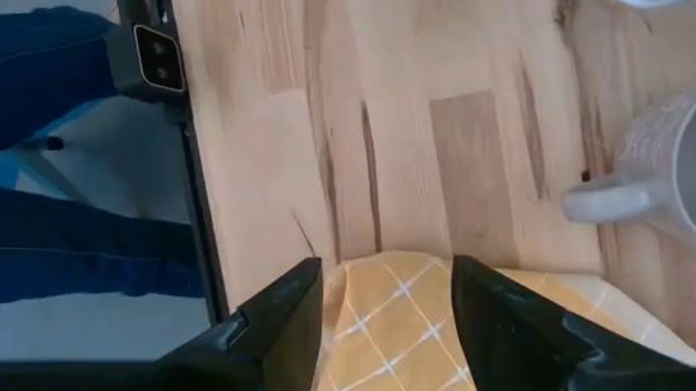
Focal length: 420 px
Operator: To line the hand up with the tan checked cloth @ [395, 389], how far left or right, and how far up or down?
Robot: right: 1 cm, then down: 13 cm
Operator: If you want to line up with the cup @ [695, 179], is it a left or a right move?
Robot: right
Operator: Along the viewing direction, how far away is the tan checked cloth @ [395, 389]?
Robot: 24 cm
Operator: Tool tip moves 10 cm along its heading. Still short of the cup @ [695, 179] afterwards?
Robot: yes
